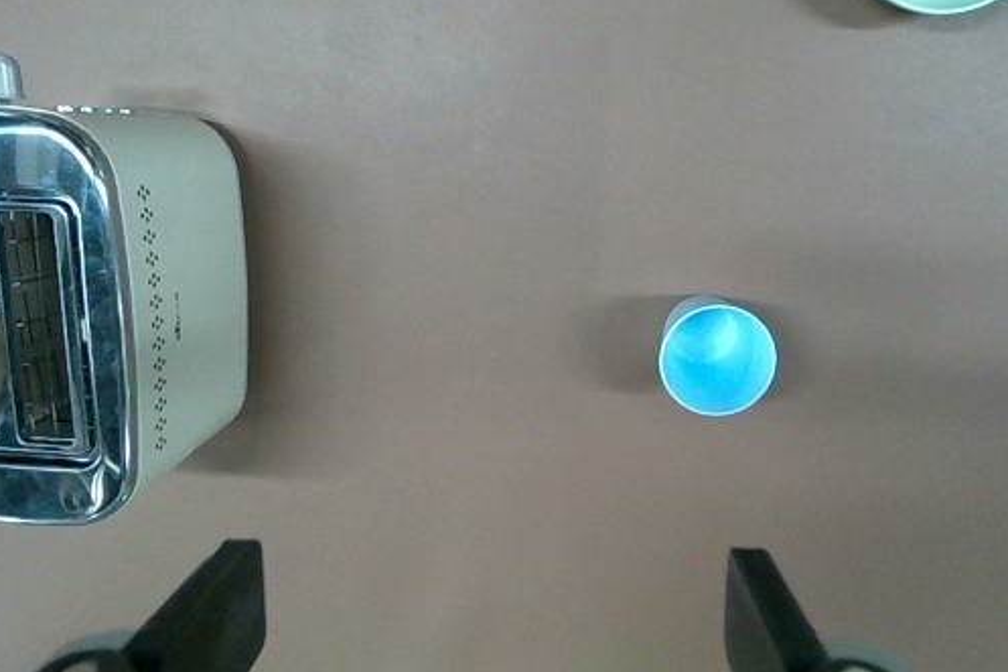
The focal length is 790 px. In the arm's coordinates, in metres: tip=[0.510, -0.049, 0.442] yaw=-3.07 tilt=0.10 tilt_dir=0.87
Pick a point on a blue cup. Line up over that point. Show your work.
Blue cup: at (716, 364)
Where the gripper would land: (573, 280)
Offset right in the image ≈ 0.106 m
Offset up in the image ≈ -0.060 m
Image right, in the arm's axes = (cos(yaw), sin(yaw)) = (cos(-3.07), sin(-3.07)) = (-0.997, -0.072)
Image up, in the arm's axes = (-sin(yaw), cos(yaw)) = (0.072, -0.997)
Move = offset right · image right + offset up · image up = 0.106 · (-0.997, -0.072) + (-0.060) · (0.072, -0.997) = (-0.110, 0.052) m
Target = tip + move = (0.510, -0.049) + (-0.110, 0.052) = (0.400, 0.003) m
Length of the move = √((-0.110)² + 0.052²) = 0.122 m
Lined up before moving (within 0.02 m)? 0.122 ≥ 0.02, so no
